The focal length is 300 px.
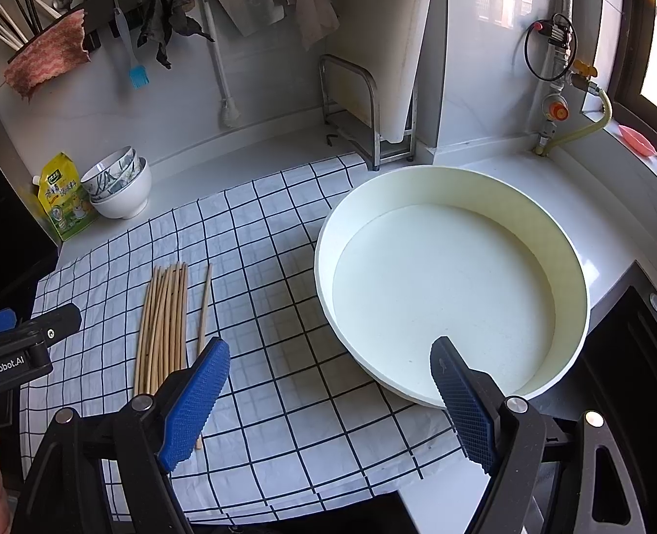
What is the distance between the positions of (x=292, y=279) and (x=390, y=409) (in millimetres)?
188

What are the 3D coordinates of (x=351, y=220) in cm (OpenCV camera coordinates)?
(2.7, -5.4, 34.4)

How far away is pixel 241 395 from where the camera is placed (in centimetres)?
27.8

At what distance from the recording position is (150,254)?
0.41 meters

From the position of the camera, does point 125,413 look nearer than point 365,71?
Yes

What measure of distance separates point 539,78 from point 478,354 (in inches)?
18.73

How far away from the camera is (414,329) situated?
0.916ft

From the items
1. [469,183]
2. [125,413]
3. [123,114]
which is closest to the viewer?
[125,413]

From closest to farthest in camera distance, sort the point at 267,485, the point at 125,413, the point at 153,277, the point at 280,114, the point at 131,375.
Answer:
the point at 125,413
the point at 267,485
the point at 131,375
the point at 153,277
the point at 280,114

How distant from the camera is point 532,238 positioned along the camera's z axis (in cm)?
31.4

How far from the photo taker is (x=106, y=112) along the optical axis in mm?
398

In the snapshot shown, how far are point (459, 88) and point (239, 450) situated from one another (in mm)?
541

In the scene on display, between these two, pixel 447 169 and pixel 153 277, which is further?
pixel 153 277

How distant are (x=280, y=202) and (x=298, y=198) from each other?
0.091ft

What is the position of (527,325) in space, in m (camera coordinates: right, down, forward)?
(0.212, 0.062, 0.265)

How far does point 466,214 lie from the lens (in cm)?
36.5

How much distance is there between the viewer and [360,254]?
342 millimetres

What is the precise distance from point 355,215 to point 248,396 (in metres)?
0.23

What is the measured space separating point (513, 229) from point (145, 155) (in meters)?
0.66

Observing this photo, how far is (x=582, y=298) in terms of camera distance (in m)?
0.22

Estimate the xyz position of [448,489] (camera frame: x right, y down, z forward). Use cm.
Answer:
(10.9, 20.2, 20.2)

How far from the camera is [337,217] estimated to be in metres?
0.31

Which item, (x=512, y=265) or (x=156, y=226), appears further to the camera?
(x=156, y=226)
